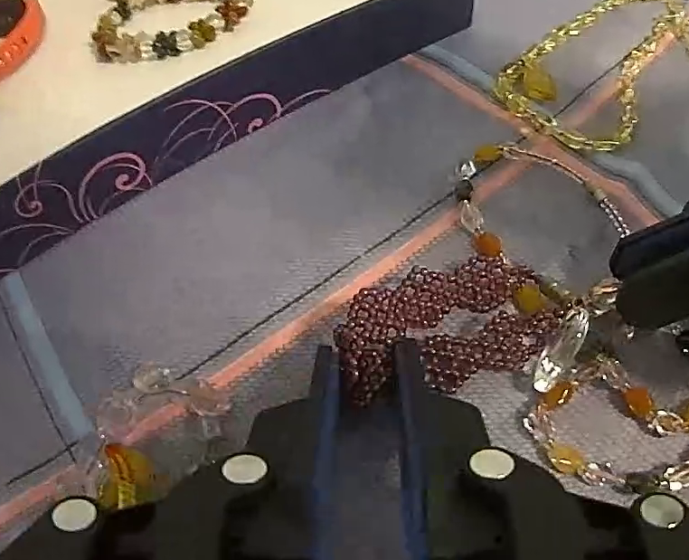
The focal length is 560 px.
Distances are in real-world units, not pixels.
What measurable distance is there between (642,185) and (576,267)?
4.3cm

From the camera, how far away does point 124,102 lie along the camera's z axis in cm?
19.3

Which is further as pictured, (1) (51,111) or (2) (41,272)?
(1) (51,111)

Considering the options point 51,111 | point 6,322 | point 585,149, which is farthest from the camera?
point 51,111

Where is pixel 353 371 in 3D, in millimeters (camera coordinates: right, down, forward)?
(2, 22, 131)

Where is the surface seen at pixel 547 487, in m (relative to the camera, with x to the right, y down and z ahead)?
(0.029, 0.031, 0.074)

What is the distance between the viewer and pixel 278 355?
13.6 centimetres

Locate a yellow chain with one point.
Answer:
(593,89)

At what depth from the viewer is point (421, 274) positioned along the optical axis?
146 mm

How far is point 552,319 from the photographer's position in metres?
0.135

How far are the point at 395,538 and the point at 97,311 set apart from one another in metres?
0.098

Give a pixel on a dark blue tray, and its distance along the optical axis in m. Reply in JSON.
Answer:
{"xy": [201, 121], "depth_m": 0.162}

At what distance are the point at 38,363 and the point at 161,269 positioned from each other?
0.149 feet

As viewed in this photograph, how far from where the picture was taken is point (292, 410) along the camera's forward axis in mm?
101

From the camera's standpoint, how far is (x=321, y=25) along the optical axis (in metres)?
0.163

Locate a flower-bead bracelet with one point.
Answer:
(177,40)

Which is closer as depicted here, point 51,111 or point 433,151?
point 433,151

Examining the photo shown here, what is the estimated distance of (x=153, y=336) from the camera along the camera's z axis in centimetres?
14.1

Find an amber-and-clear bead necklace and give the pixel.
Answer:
(638, 414)

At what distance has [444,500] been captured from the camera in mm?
78

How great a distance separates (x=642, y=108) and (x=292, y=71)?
127 mm
